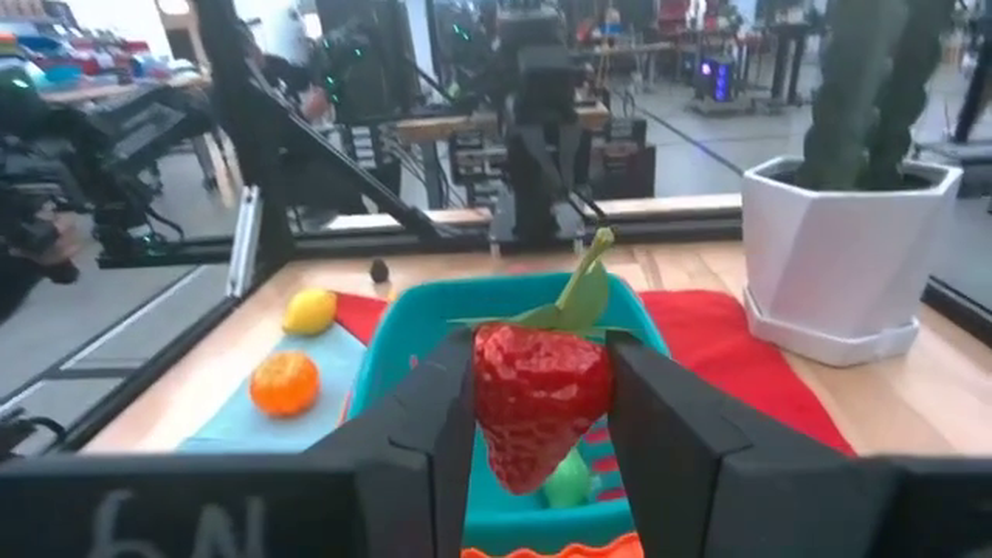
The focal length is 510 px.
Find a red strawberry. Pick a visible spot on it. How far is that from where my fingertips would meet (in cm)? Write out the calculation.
Where the fingertips would meet: pixel (543, 362), depth ≈ 10.9 cm
Red strawberry: pixel (543, 372), depth ≈ 9.5 cm
Ahead = object depth − fingertip depth = 9.5 − 10.9 = -1.4 cm
Right of the fingertips ≈ -0.1 cm
Down from the fingertips ≈ 0.0 cm
Straight-line distance = √(ahead² + right² + down²) = √((-1.4)² + (-0.1)² + 0.0²) = 1.4 cm
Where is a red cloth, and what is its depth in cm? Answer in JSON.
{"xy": [701, 320], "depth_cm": 46.8}
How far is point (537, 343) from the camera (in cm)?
9.9
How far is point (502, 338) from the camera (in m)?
0.100
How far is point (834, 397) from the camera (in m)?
0.365
